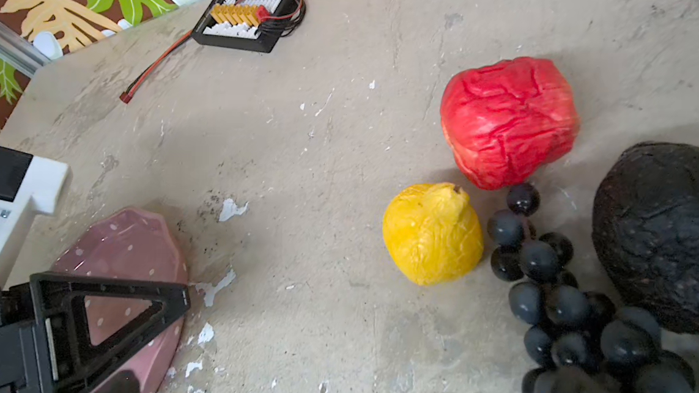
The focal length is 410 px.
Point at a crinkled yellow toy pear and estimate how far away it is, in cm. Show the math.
Location: (432, 233)
Endpoints: (387, 247), (478, 217)
Apparent size = sqrt((478 - 387)**2 + (247 - 217)**2) = 96 px
Physical size ~ 5.3 cm
Distance = focal length * physical size / apparent size = 410 * 5.3 / 96 = 22.6 cm
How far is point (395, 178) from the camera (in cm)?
30.6
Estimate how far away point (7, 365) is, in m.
0.200
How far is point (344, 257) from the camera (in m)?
0.293
